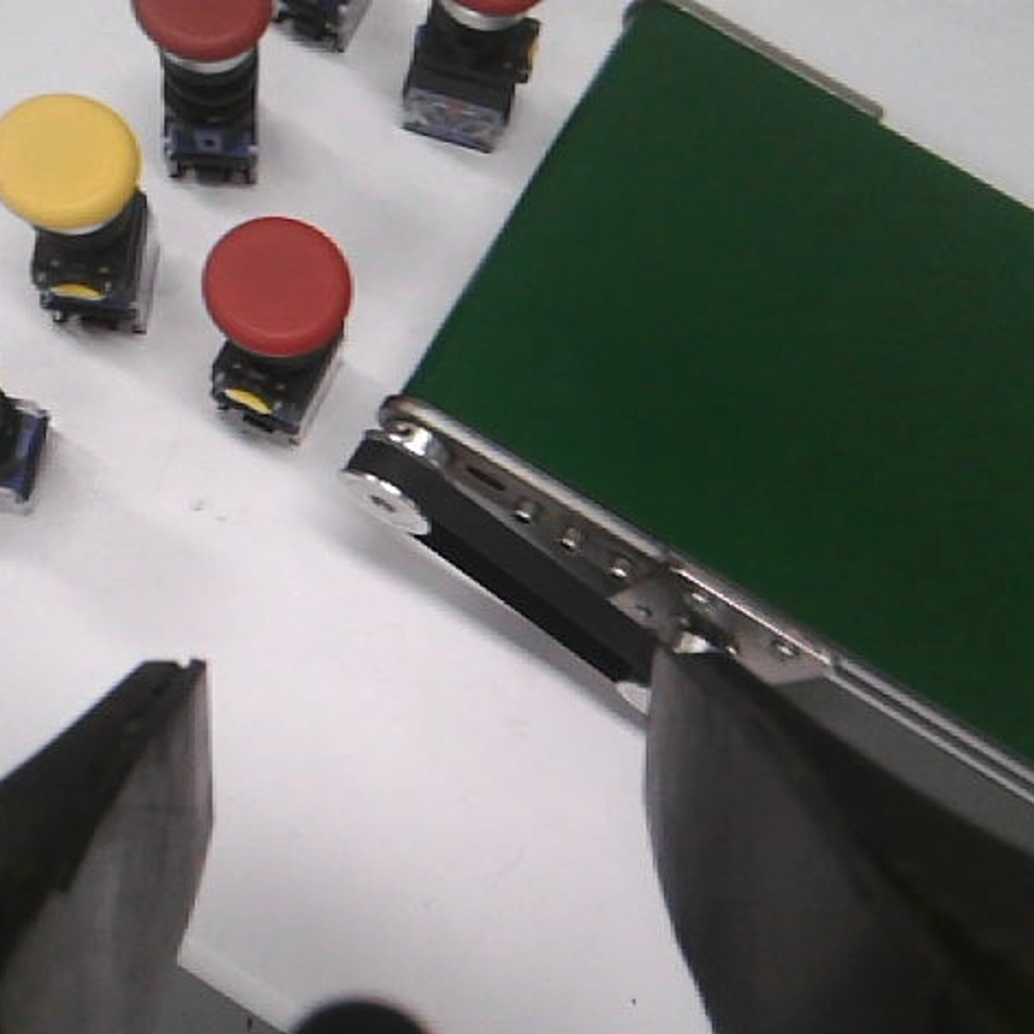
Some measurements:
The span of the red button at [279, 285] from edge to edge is 0.037 metres.
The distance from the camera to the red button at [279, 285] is 0.272 metres.
